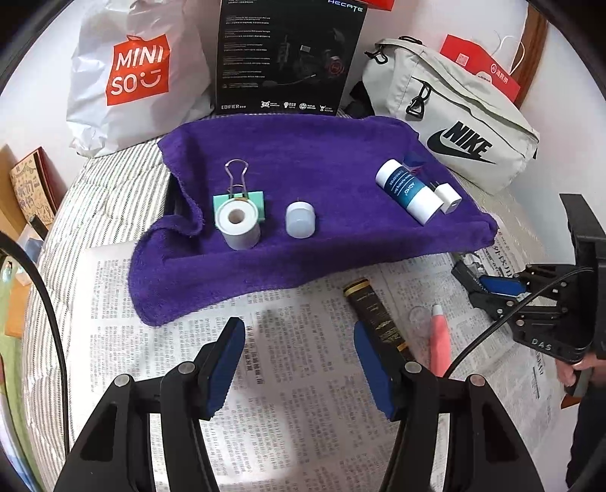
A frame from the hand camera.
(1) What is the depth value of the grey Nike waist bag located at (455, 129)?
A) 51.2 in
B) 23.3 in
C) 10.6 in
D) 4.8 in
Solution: C)
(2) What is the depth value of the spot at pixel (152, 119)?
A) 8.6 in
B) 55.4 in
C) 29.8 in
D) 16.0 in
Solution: A)
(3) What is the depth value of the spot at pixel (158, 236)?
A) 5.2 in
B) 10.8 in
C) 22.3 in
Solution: A)
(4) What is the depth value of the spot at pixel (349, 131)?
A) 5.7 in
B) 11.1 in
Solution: B)
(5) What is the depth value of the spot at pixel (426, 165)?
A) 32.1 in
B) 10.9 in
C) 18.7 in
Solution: B)
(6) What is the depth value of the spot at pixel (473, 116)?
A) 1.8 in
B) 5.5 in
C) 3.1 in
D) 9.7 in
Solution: D)
